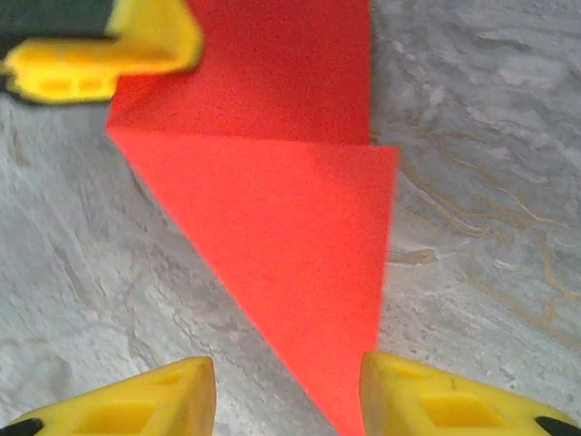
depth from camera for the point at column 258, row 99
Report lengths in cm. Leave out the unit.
16.1
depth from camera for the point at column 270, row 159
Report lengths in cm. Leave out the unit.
15.3
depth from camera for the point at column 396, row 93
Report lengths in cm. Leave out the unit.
18.7
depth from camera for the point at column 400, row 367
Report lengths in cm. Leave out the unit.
8.2
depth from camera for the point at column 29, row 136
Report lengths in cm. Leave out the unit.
25.3
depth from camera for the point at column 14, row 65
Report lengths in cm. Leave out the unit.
12.8
